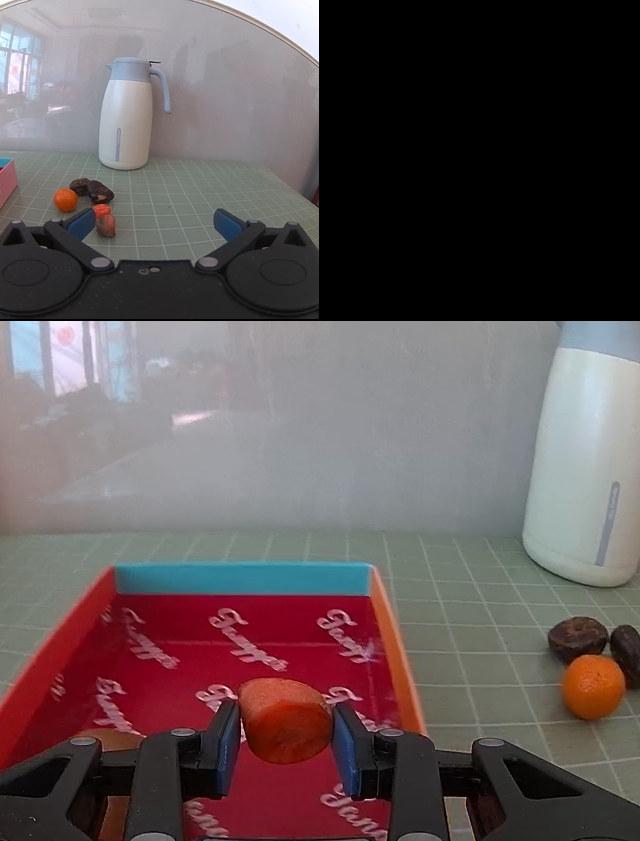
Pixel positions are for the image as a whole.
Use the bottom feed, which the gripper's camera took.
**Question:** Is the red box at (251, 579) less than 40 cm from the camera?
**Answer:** yes

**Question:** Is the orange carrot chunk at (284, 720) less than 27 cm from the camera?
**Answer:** yes

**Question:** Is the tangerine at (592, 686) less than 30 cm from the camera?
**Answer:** yes

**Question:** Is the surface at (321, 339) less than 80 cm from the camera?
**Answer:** yes

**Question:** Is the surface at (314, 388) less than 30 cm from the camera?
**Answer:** no

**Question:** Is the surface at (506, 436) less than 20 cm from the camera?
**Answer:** no

